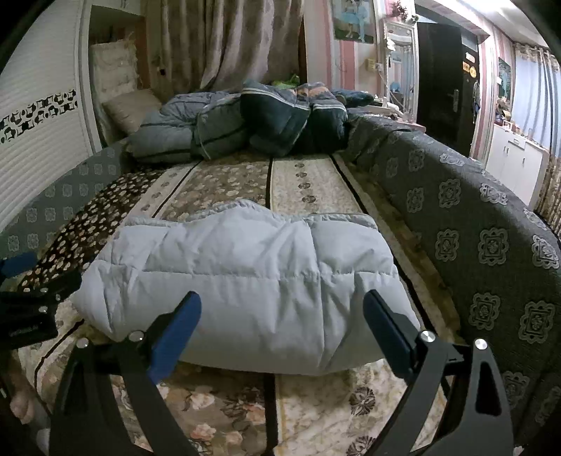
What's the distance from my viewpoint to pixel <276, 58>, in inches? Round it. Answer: Approx. 63 inches
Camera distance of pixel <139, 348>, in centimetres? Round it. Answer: Approx. 6 centimetres
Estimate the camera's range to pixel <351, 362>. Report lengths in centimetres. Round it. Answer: Approx. 24 centimetres
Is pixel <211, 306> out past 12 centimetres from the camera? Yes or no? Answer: Yes
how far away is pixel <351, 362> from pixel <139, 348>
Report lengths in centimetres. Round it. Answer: Approx. 27 centimetres
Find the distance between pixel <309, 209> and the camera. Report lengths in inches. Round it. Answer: Approx. 26 inches
